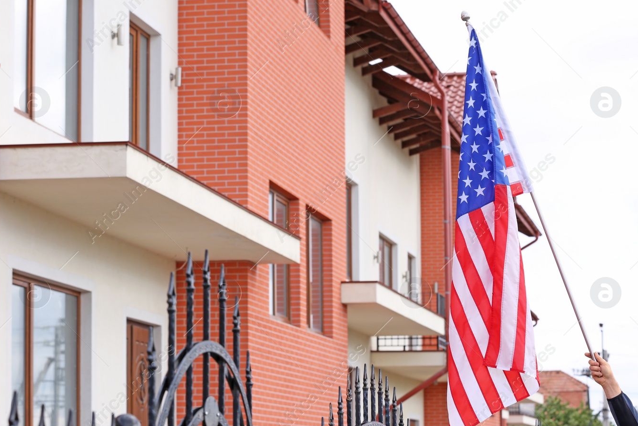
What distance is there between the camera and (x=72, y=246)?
9283 mm

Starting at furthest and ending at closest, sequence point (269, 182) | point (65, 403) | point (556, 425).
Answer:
1. point (556, 425)
2. point (269, 182)
3. point (65, 403)

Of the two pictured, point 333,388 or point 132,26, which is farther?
point 333,388

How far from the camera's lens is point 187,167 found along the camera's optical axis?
38.4 feet

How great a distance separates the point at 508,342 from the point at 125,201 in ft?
12.0

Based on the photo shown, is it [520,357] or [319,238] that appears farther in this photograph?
[319,238]

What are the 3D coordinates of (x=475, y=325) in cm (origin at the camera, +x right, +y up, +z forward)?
(105, -75, 672)

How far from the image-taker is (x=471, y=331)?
6738 millimetres

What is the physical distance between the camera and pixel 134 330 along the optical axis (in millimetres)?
10789

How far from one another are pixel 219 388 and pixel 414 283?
19145mm

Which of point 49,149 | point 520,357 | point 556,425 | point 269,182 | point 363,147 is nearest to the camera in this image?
point 520,357

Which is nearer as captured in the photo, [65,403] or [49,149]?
[49,149]

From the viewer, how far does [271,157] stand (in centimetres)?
1238

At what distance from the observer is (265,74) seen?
12.2 m

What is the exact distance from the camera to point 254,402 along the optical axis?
11582mm

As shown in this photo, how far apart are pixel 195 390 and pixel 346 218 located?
19.8 feet

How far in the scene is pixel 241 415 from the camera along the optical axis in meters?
3.96

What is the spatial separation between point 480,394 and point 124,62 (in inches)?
220

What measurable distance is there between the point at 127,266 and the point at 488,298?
16.1 feet

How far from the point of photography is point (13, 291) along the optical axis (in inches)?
330

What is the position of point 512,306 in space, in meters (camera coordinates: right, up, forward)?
(1.28, -0.62, 6.61)

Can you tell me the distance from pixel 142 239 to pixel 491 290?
4696 mm

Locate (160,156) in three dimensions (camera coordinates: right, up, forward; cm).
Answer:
(-177, 63, 1114)
